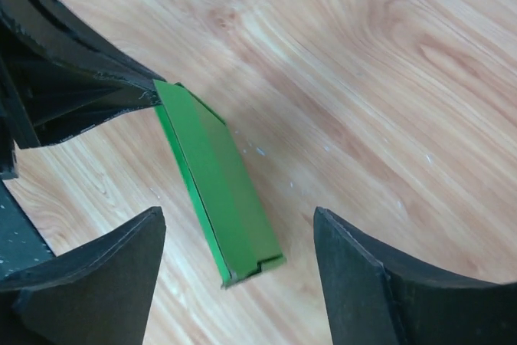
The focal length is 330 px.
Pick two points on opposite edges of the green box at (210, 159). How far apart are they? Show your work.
Actual size ≈ 12.4 cm
Endpoints: (182, 86), (254, 274)
Apparent size = sqrt((254 - 182)^2 + (274 - 86)^2) = 201 px
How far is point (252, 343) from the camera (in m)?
0.266
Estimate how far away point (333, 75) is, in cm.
26.6
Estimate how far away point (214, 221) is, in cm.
17.0
